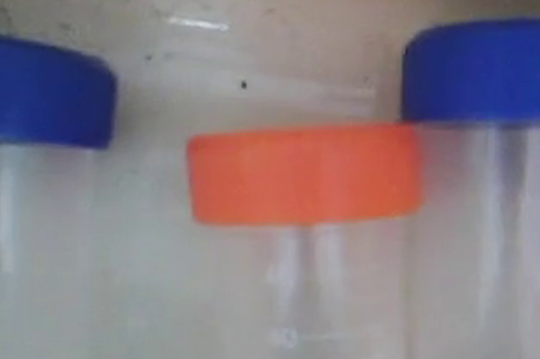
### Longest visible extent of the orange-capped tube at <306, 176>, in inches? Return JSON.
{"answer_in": 1.4}

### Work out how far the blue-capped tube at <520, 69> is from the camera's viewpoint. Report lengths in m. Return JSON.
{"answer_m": 0.111}

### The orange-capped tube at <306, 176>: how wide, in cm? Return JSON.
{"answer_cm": 1.3}

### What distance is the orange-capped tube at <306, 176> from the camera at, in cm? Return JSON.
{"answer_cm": 11.6}

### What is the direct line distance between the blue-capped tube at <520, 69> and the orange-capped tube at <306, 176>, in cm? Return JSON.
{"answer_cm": 3.1}

